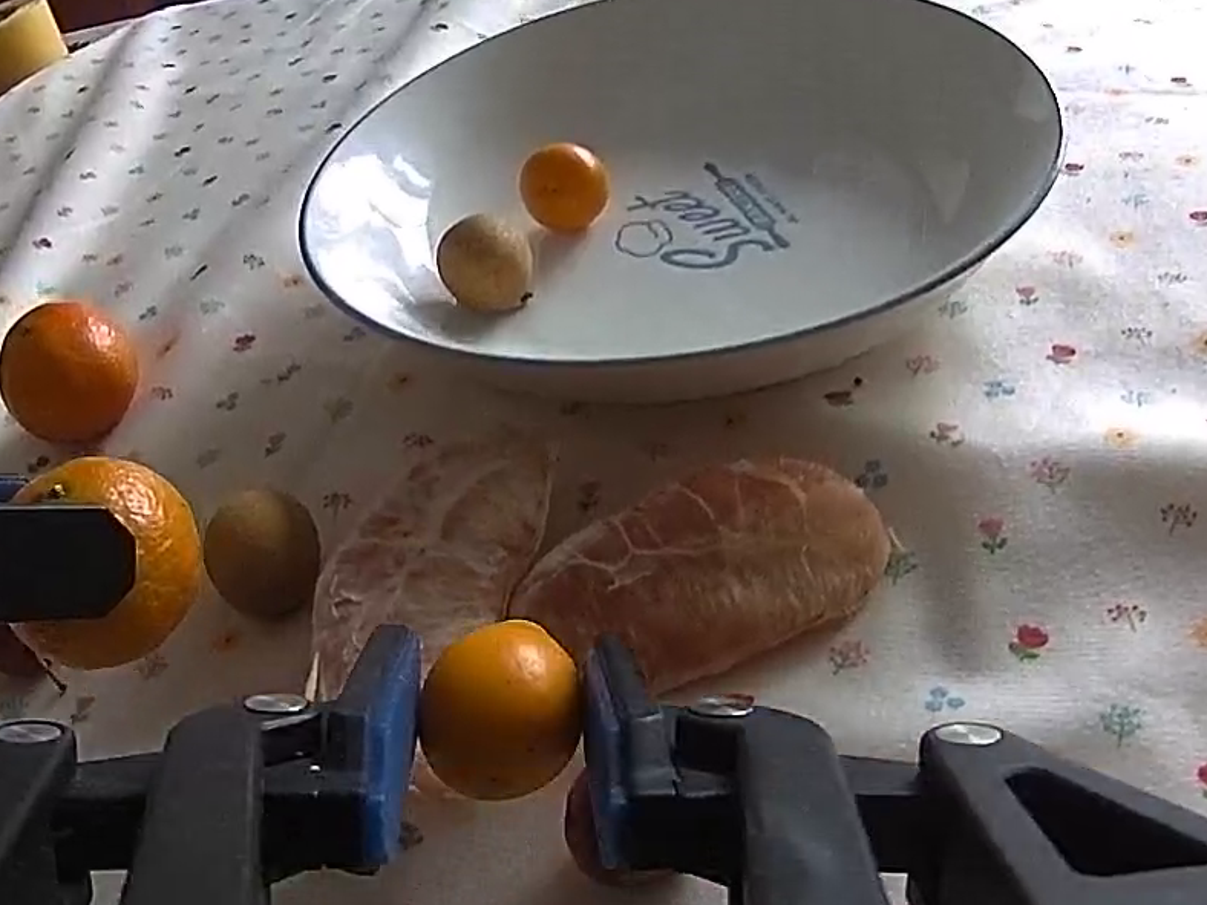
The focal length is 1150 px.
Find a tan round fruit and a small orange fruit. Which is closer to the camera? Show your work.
Tan round fruit: at (259, 542), depth ≈ 24.0 cm
Small orange fruit: at (63, 356), depth ≈ 30.5 cm
Compare the depths: 24.0 < 30.5
Closer to the camera: tan round fruit
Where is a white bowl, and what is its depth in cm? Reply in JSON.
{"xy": [821, 155], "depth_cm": 32.8}
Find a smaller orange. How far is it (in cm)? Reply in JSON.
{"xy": [565, 182], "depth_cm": 31.9}
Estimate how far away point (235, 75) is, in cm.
53.8
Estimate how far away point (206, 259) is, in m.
0.39
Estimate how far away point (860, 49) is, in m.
0.34
